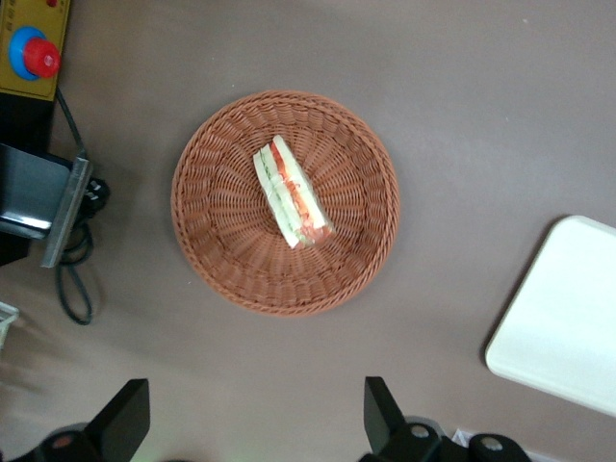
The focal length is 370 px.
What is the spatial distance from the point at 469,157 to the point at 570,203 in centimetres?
16.2

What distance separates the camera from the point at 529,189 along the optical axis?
522 millimetres

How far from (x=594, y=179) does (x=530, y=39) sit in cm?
21.1

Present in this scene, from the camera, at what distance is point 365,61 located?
0.488 meters

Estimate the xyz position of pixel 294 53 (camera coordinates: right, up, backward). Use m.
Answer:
(-0.022, 0.239, -0.487)

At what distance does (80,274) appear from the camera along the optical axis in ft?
1.855

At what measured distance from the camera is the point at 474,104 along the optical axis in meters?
0.498

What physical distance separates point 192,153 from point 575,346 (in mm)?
629

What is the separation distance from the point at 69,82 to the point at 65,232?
0.205 meters

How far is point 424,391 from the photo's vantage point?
23.65 inches

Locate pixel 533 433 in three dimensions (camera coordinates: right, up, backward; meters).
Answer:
(0.369, -0.327, -0.614)

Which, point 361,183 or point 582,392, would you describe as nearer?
point 361,183

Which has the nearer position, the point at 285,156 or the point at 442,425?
the point at 285,156

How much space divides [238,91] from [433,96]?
261mm

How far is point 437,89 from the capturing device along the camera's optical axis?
0.494 metres

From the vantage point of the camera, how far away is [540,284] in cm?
55.0

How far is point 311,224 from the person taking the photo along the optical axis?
0.411 meters

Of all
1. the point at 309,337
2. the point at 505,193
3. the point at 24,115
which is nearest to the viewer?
the point at 24,115

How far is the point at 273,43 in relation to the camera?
0.485 m

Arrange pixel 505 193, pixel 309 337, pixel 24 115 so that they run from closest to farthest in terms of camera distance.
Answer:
1. pixel 24 115
2. pixel 505 193
3. pixel 309 337

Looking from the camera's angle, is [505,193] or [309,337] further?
[309,337]

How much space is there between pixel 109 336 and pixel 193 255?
9.05 inches

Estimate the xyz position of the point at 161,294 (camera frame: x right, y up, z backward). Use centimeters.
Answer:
(-22.9, -8.9, -57.1)
